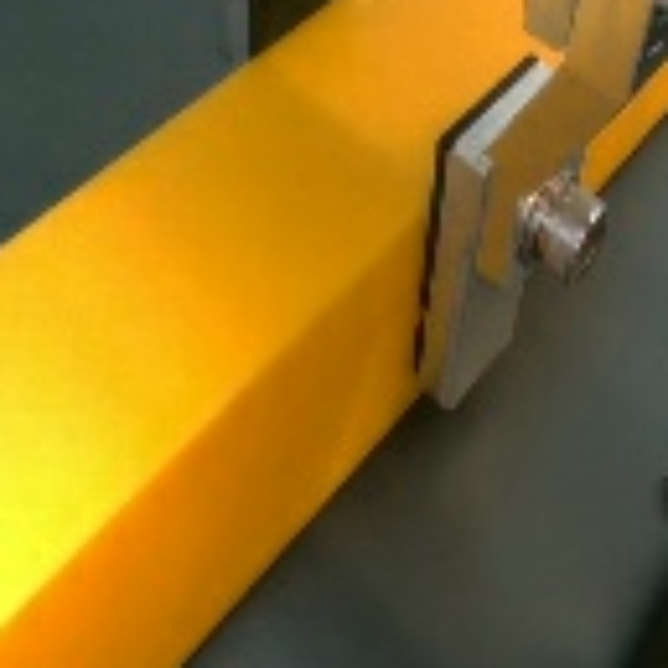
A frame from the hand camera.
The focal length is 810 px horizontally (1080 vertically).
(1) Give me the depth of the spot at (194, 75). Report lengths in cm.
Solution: 19.6 cm
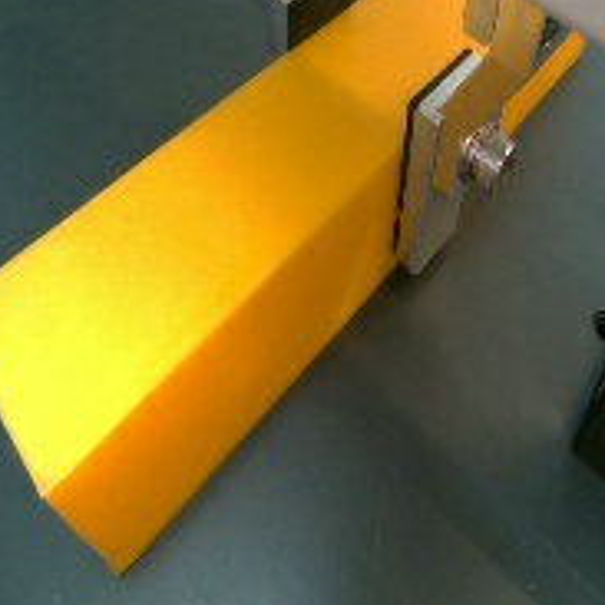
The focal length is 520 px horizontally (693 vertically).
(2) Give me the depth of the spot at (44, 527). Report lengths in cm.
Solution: 11.6 cm
